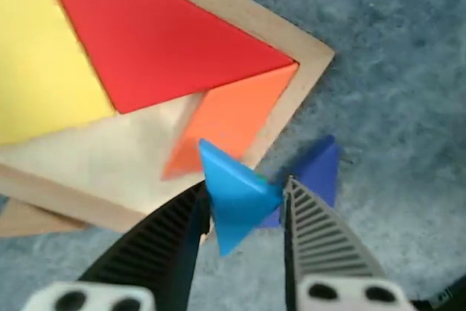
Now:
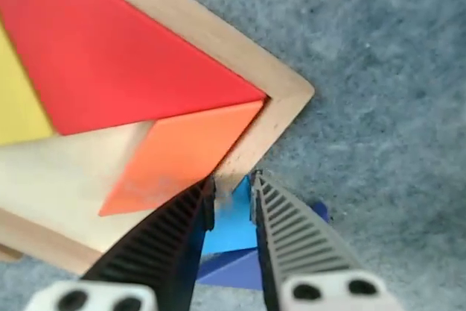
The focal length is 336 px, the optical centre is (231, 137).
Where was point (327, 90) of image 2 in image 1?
[340, 48]
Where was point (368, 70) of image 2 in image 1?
[374, 26]
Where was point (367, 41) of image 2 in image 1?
[371, 1]
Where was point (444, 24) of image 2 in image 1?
out of view
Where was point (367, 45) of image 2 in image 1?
[371, 4]
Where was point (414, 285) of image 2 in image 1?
[427, 214]
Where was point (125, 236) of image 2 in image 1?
on the gripper
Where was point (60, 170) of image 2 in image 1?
[115, 144]
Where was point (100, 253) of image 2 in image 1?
hidden
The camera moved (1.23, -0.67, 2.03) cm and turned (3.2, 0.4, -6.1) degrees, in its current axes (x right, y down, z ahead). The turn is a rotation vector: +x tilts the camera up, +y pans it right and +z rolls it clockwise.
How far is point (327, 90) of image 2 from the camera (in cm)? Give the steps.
In image 1: (340, 48)
Lens distortion: small
Without the rotation = (340, 48) rotated by (-3.2, -0.4, 6.1) degrees = (344, 80)
Shift in x = 344 - 327 = 17 px
Pixels from centre = 344 - 231 = 113 px
Depth = (focal length × move right - pixels from centre × move ahead) / shift = (336 × 1.23 - 113 × 2.03) / 17 = (413.28 - 229.39) / 17 = 183.89 / 17 = 10.8 cm
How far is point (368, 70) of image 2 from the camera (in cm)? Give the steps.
In image 1: (374, 26)
Lens distortion: small
Without the rotation = (374, 26) rotated by (-3.2, -0.4, 6.1) degrees = (379, 62)
Shift in x = 379 - 368 = 11 px
Pixels from centre = 379 - 231 = 148 px
Depth = (focal length × move right - pixels from centre × move ahead) / shift = (336 × 1.23 - 148 × 2.03) / 11 = (413.28 - 300.44) / 11 = 112.84 / 11 = 10.3 cm
